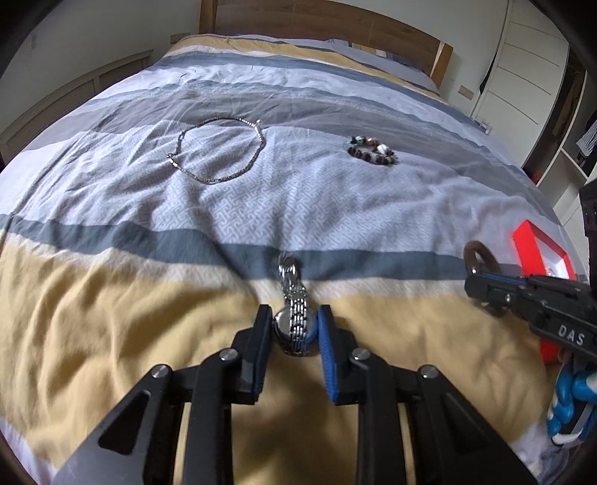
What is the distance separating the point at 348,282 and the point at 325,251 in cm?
2.7

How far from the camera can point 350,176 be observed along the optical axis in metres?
0.209

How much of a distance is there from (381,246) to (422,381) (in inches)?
4.52

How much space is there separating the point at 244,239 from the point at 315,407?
10.9 centimetres

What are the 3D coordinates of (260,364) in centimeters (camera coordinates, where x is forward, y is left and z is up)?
(7.9, 1.3, -4.3)

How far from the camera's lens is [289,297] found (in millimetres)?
125

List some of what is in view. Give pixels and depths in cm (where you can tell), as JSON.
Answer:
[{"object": "bed", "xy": [112, 336], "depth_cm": 9.2}, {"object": "watch", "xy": [295, 299], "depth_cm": 12.4}, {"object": "red box", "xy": [537, 250]}]

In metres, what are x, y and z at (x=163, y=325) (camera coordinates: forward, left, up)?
(0.107, 0.073, -0.041)

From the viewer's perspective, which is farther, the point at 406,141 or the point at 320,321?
the point at 406,141

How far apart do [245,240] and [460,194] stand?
0.283 m

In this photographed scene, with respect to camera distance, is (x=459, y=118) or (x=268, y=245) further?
(x=459, y=118)

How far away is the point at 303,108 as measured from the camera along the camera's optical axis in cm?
31.2

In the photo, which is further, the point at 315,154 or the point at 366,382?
the point at 315,154

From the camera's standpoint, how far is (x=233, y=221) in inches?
6.10

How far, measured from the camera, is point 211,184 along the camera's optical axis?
0.566 feet

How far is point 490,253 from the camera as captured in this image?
0.156 metres

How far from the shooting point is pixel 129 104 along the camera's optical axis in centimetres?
29.1

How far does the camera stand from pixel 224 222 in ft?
0.502
